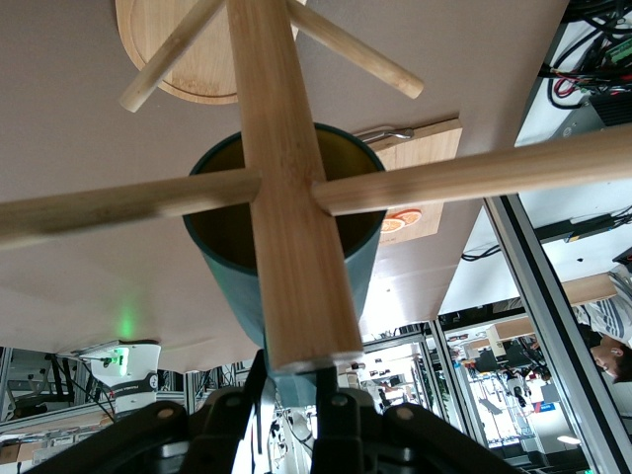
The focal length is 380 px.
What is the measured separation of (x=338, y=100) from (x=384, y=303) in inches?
38.16

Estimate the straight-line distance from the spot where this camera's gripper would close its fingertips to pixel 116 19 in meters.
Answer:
0.30

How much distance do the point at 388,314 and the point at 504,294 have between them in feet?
1.70

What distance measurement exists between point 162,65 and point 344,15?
0.20 m

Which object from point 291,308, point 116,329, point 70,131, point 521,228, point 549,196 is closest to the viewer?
point 291,308

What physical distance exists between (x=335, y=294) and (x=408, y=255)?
0.83 metres

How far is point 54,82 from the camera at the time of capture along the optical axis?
331mm

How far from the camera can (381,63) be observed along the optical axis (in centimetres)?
18.2

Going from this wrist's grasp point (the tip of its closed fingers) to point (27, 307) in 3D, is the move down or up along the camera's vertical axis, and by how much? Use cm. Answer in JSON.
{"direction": "down", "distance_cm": 7.1}

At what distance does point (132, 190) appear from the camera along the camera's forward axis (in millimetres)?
92

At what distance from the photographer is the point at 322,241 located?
10.1 cm

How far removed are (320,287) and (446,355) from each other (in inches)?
68.85

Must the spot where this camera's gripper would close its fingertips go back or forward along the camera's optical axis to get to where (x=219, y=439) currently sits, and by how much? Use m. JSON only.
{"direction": "back", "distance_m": 0.073}

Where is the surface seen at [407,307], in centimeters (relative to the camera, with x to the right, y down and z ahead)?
(32.3, 24.3, 140.4)

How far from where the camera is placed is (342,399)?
0.389 ft

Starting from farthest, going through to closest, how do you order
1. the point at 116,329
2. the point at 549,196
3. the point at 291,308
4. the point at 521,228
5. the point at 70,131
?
1. the point at 116,329
2. the point at 549,196
3. the point at 521,228
4. the point at 70,131
5. the point at 291,308

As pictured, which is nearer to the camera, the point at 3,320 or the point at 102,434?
the point at 102,434

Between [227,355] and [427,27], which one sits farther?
[227,355]

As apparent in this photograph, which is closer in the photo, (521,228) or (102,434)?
(102,434)

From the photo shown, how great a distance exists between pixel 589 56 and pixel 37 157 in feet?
2.02

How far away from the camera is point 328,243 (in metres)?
0.10

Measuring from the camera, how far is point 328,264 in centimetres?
9.8

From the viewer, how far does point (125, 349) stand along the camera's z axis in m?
1.13

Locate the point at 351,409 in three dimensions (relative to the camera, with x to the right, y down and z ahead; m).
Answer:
(0.010, 0.050, 0.114)

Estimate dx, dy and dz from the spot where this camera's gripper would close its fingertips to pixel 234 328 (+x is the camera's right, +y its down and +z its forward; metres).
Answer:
(-0.258, 0.214, 1.050)

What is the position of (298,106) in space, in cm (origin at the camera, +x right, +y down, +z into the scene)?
(-0.6, -4.3, 12.0)

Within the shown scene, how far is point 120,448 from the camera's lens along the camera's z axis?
0.09m
